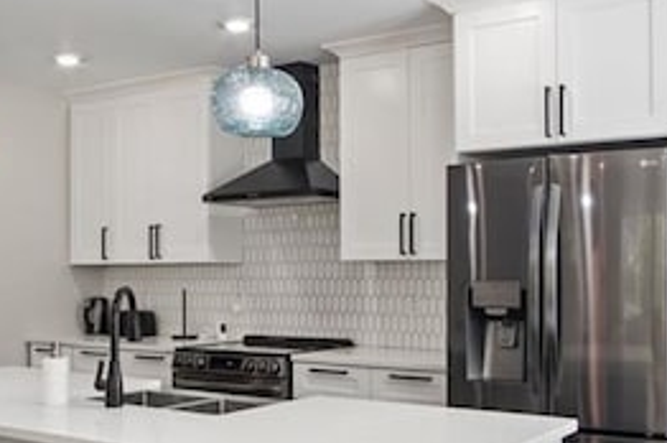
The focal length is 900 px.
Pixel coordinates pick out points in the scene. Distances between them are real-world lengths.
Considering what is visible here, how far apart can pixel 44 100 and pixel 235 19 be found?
2.18 metres

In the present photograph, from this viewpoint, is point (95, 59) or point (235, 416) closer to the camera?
point (235, 416)

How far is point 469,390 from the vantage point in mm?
3787

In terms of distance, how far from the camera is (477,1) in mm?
3978

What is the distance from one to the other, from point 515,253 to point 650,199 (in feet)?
1.90

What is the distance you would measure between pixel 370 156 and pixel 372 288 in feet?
2.78

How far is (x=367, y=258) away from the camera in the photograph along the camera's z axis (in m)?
4.71

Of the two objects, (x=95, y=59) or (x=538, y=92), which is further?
(x=95, y=59)

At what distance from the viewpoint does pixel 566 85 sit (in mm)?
3769

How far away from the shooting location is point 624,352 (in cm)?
348

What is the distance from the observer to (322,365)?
4.53 metres

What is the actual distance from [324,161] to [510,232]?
5.90ft

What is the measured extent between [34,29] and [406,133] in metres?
1.93

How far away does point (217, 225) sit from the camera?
18.0ft

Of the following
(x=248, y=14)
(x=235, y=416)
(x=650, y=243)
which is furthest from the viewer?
(x=248, y=14)

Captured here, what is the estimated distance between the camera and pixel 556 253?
363cm

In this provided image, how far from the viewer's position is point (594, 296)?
3553 millimetres

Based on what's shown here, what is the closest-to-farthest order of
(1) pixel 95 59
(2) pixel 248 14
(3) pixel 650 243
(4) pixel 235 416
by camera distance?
(4) pixel 235 416, (3) pixel 650 243, (2) pixel 248 14, (1) pixel 95 59

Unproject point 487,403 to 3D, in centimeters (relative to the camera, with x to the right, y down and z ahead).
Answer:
(65, 77, 374)

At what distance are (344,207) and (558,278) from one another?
1481 mm

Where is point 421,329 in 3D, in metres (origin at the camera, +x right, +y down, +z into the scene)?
(0.49, 0.60, 4.94)

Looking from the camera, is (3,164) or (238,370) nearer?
(238,370)

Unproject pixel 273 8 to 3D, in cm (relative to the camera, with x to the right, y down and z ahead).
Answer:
(-27, -97, 418)
